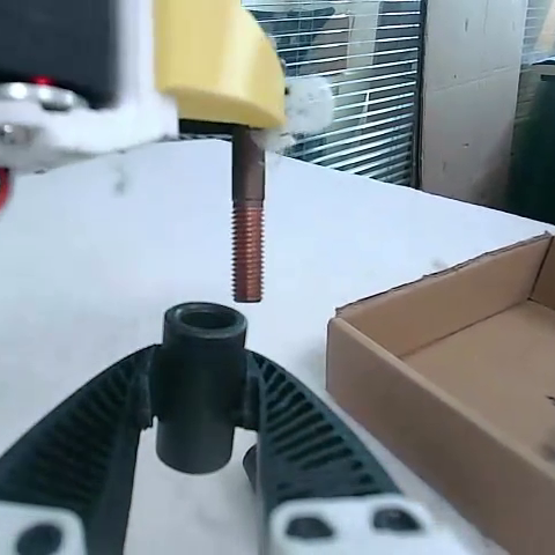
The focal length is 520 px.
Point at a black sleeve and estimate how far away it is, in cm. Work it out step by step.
Position in the image: (202, 389)
Opposite edges: (191, 473), (205, 302)
Size in the image = √((205 − 191)² + (473 − 302)²) = 172 px
Physical size ≈ 4.1 cm
Depth = focal length × physical size ÷ size in the image = 520 × 4.1 ÷ 172 = 12.4 cm
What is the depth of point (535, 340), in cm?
25.9
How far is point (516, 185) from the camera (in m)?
1.507
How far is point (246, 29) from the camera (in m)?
0.103
